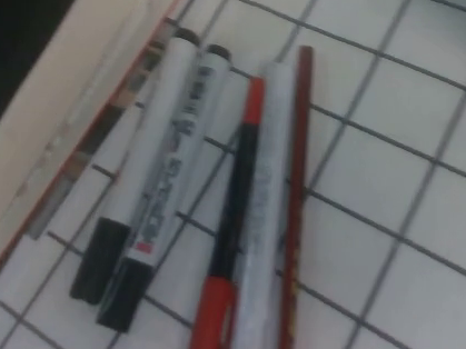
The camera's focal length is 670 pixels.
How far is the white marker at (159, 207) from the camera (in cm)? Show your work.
Real size ≈ 14.9 cm
Endpoints: (112, 328), (224, 47)
Apparent size = √((224 - 112)² + (328 - 47)²) = 302 px
Depth = focal length · real size / apparent size = 670 · 14.9 / 302 = 33.1 cm
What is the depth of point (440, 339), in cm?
28.1
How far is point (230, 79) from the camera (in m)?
0.362
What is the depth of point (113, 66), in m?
0.366
